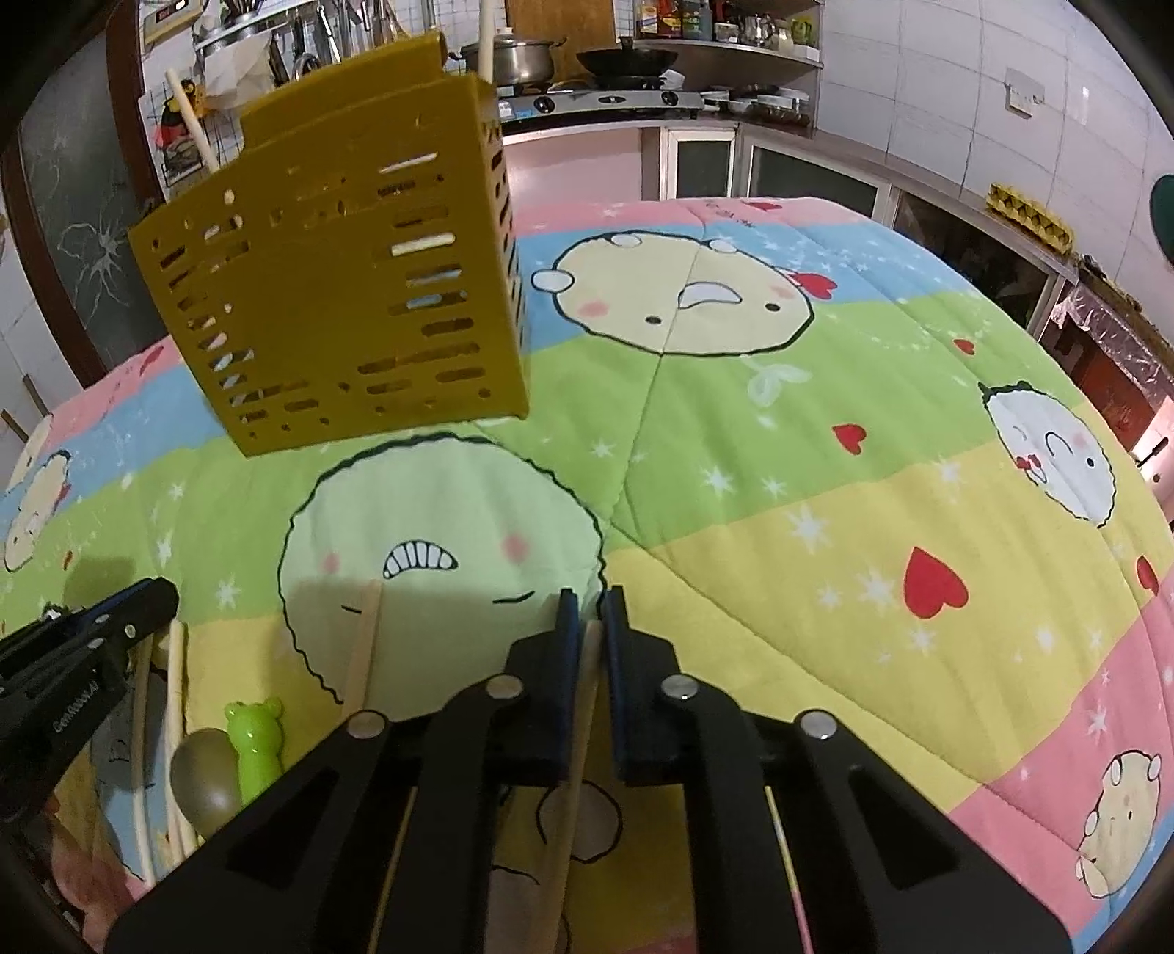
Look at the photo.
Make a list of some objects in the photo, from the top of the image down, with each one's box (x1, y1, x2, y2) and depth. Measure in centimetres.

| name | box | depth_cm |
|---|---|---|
| yellow plastic basket | [130, 33, 528, 456] | 12.7 |
| gas stove | [499, 89, 704, 123] | 84.1 |
| green bear figurine | [225, 697, 283, 806] | 9.3 |

